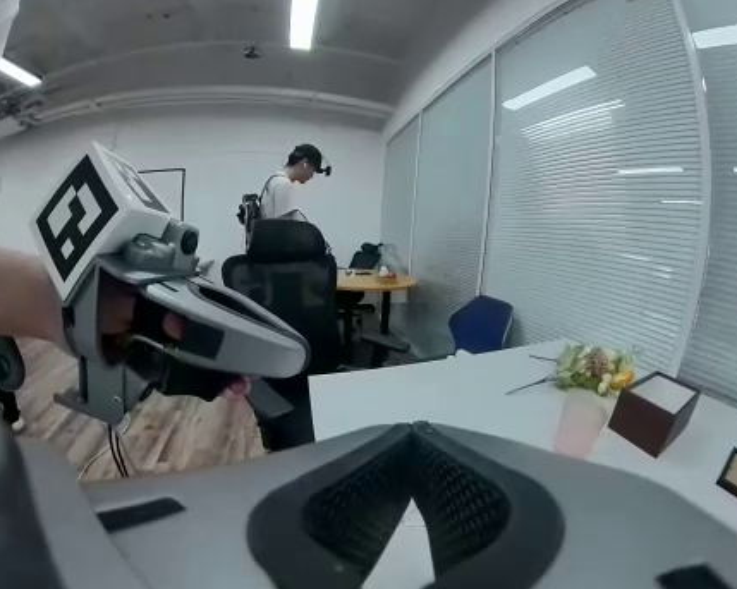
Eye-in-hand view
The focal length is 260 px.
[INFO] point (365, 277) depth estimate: 217.1 cm
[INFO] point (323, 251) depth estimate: 115.7 cm
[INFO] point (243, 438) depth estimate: 127.8 cm
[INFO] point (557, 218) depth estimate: 93.0 cm
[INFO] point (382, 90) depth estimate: 294.9 cm
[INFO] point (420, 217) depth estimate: 231.0 cm
